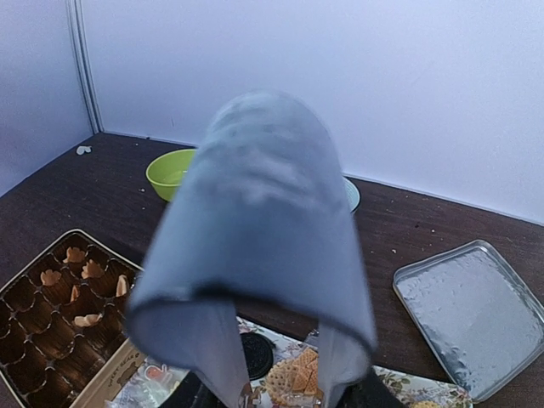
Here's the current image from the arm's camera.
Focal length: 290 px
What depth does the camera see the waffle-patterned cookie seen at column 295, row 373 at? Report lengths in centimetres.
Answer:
21.8 centimetres
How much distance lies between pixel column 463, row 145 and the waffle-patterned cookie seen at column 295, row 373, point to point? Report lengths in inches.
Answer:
17.2 inches
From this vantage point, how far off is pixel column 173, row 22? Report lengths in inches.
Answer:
19.1 inches
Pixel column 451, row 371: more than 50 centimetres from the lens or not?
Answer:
No
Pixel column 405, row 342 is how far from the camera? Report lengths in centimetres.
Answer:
25.2 centimetres
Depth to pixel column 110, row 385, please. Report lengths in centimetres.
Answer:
17.8 centimetres
